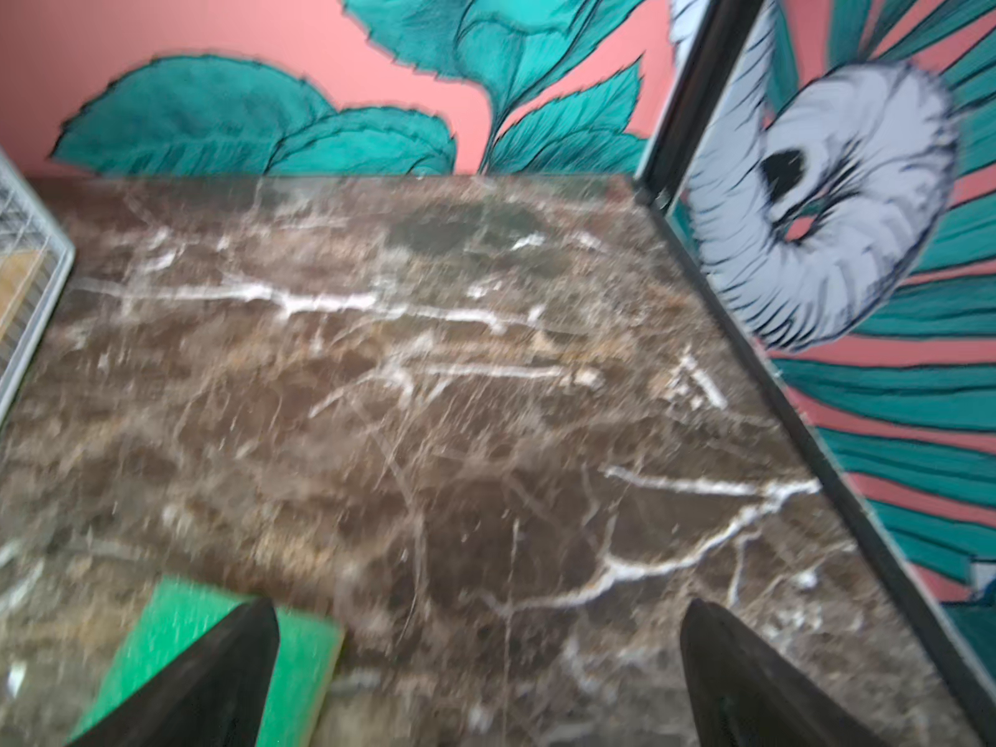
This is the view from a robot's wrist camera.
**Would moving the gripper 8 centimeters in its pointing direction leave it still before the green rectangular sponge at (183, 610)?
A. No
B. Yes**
A.

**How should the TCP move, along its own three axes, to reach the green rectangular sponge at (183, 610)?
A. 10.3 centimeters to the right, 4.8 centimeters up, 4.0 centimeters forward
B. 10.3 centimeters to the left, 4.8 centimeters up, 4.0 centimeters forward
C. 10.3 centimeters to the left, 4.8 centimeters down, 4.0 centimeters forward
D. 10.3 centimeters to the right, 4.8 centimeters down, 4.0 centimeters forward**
C.

